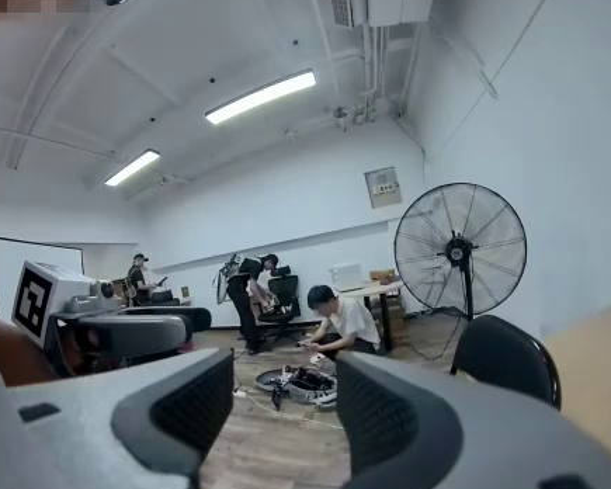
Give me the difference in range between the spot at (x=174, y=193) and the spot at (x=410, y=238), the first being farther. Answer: Depth difference is 2.66 m.
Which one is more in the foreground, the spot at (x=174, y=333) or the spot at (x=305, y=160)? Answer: Should be the spot at (x=174, y=333).
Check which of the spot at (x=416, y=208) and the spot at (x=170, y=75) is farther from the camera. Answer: Probably the spot at (x=170, y=75).
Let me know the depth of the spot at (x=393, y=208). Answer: The camera is 3.11 m from the spot at (x=393, y=208).
